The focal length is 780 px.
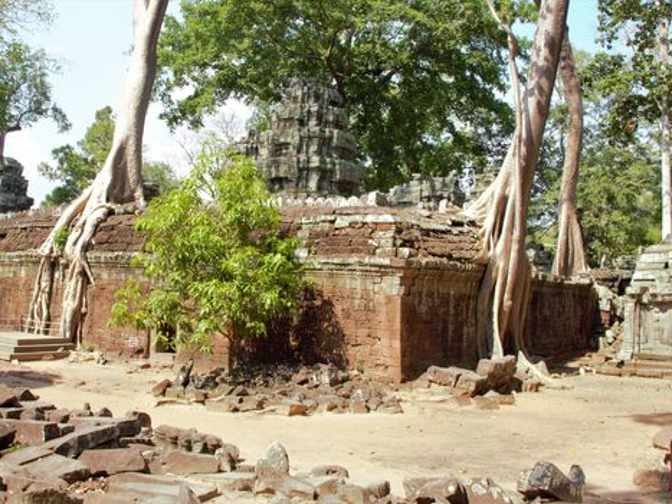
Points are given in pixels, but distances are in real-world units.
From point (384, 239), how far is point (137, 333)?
5.79 meters

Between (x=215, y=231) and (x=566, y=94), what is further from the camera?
(x=566, y=94)

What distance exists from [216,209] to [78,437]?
5826 millimetres

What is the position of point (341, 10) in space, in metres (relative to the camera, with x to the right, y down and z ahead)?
(0.19, -8.02, 26.08)

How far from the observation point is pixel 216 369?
12194mm

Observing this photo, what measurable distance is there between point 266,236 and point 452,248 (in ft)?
10.2

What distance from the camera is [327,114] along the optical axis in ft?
67.5

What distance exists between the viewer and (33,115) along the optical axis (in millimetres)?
34487

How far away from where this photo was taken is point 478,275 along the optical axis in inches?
527

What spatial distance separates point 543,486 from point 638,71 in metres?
17.2

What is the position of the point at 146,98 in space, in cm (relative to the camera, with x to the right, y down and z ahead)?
(-498, -402, 2031)

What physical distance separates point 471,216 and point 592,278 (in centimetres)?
825

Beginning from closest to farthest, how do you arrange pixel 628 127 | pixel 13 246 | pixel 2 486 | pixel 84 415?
pixel 2 486
pixel 84 415
pixel 13 246
pixel 628 127

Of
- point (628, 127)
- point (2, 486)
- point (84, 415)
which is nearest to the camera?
point (2, 486)

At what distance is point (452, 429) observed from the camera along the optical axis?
922 cm

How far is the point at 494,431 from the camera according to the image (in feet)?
30.0

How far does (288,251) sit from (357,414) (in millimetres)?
2857

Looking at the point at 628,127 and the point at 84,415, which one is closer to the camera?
the point at 84,415

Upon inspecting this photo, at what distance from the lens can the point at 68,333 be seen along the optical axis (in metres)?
15.8

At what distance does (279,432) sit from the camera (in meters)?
8.76

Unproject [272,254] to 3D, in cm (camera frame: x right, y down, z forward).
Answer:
(-93, 3, 1150)

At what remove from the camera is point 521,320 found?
572 inches

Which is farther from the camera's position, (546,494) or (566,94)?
(566,94)
